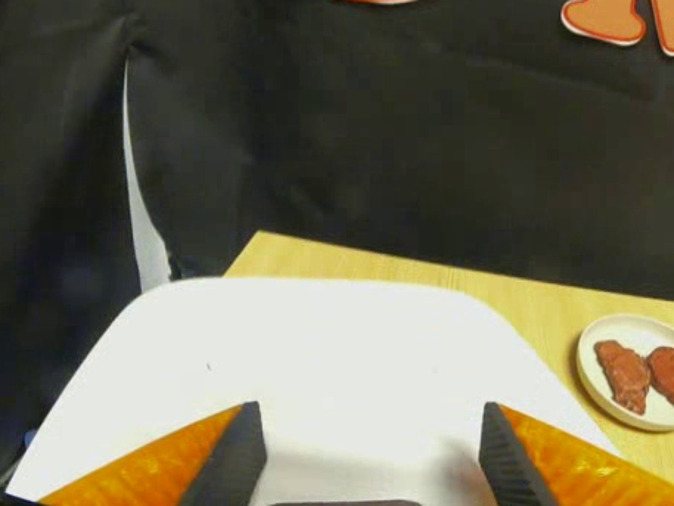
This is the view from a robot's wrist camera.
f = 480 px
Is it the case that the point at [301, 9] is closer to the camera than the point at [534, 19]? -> No
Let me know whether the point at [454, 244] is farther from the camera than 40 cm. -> Yes
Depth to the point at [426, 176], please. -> Roughly 73.0 cm from the viewpoint.
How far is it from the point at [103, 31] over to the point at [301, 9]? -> Best guess: 36.3 cm.
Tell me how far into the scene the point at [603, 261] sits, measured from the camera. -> 71.2 cm.
